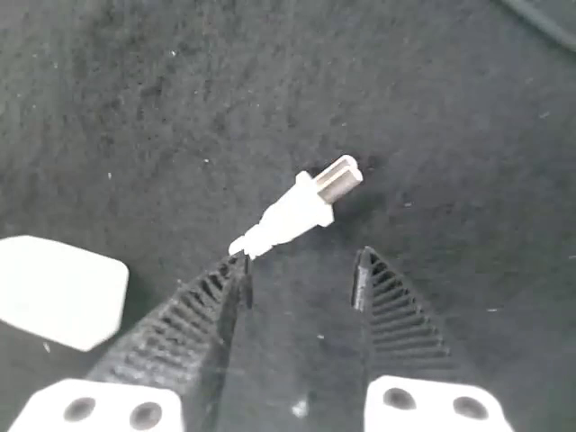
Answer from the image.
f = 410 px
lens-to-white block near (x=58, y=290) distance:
6.5 inches
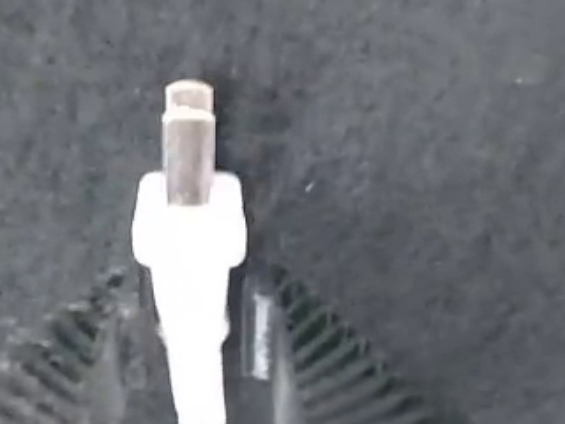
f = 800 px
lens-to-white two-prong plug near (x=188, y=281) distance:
4.0 inches
